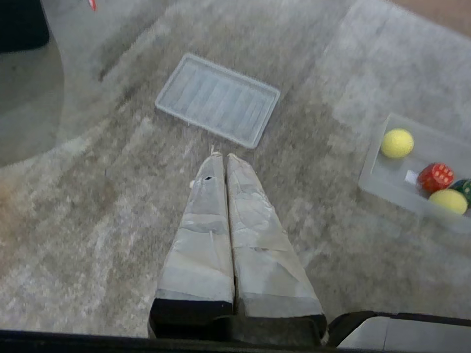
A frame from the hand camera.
1. In the real world, how long is the lid at (218, 100)? Roughly is fine.
close to 27 cm
